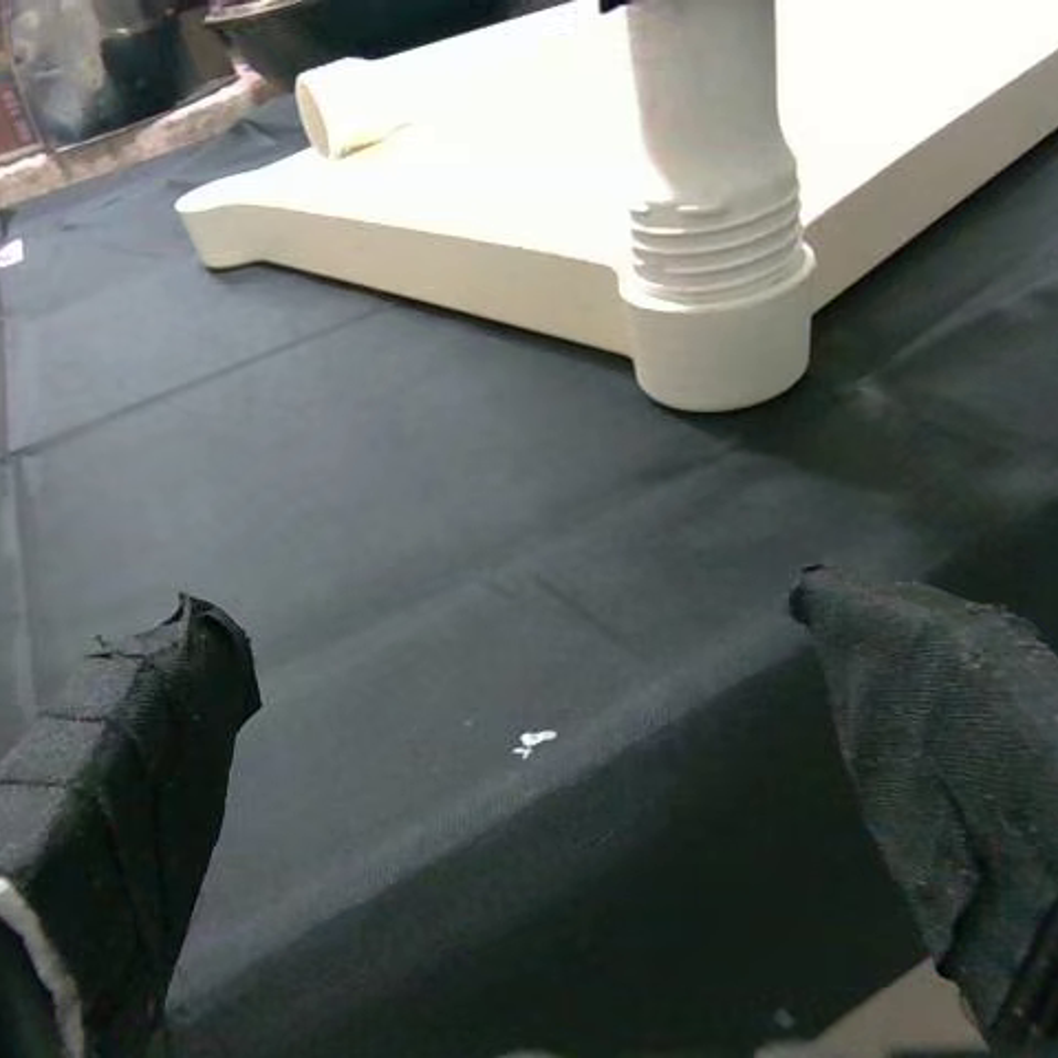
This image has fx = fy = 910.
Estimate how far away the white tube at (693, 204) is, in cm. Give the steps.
Real size ≈ 4.2 cm
Endpoints: (635, 204), (796, 204)
Size in pixels = 796 - 635 = 161 px
Distance from the camera = focal length * real size / size in pixels = 910 * 4.2 / 161 = 23.7 cm
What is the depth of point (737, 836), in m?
0.172
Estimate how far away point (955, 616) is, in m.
0.080
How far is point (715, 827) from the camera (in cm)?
17.0
